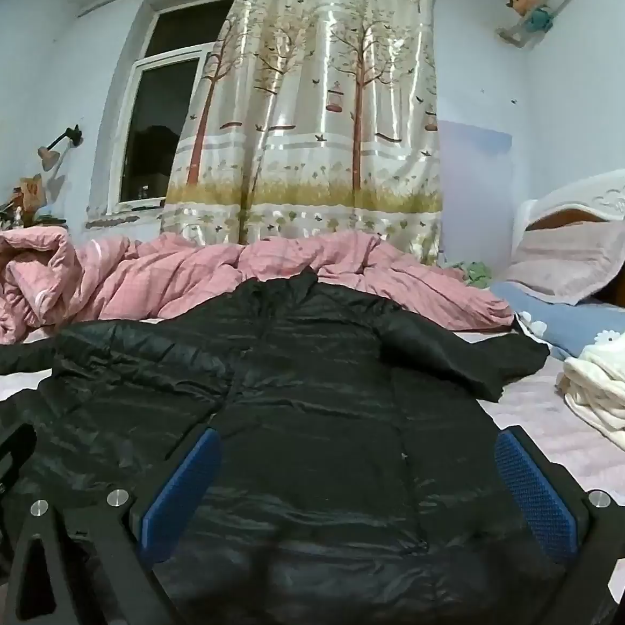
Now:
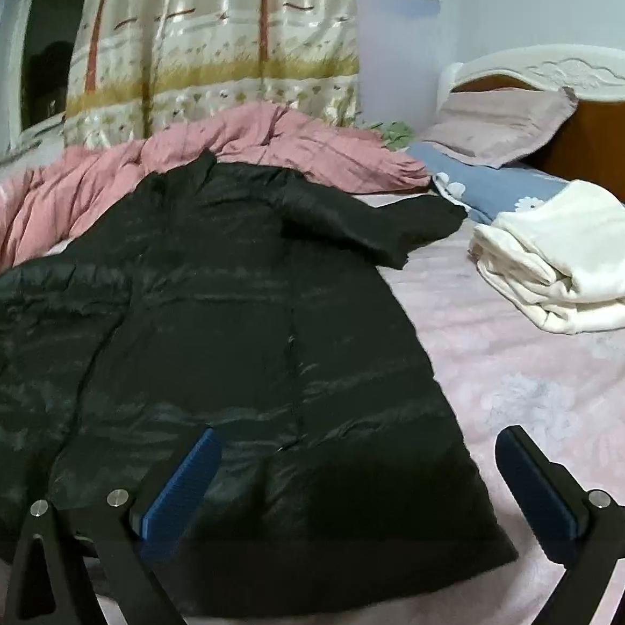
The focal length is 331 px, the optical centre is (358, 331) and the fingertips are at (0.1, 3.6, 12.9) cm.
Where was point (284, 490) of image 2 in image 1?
[406, 592]
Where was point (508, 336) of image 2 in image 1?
[599, 459]
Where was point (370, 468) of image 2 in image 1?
[493, 571]
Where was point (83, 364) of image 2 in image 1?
[173, 437]
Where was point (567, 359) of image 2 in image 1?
out of view
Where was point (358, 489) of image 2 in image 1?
[483, 589]
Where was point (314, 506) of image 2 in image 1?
[439, 605]
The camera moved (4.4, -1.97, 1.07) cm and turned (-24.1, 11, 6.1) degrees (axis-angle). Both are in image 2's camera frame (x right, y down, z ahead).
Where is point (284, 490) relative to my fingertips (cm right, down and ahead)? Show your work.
Same point in image 1: (406, 592)
Lens distortion: too large to triangulate
Depth by eye ~ 15.7 cm
Right of the camera ~ -3.9 cm
Down from the camera ~ 8.4 cm
Offset = (right, down, depth) - fingertips = (-3.9, 8.4, 15.7) - (0.1, 3.6, 12.9) = (-4.0, 4.8, 2.8) cm
Is that point where the fingertips would close? no
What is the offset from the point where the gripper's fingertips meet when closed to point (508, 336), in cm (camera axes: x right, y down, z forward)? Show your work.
Same point in image 1: (599, 459)
Lens distortion: too large to triangulate
Depth by eye ~ 29.9 cm
Right of the camera ~ 14.6 cm
Down from the camera ~ 0.5 cm
Offset = (right, down, depth) - fingertips = (14.6, 0.5, 29.9) - (0.1, 3.6, 12.9) = (14.5, -3.1, 17.0) cm
Is that point where the fingertips would close? no
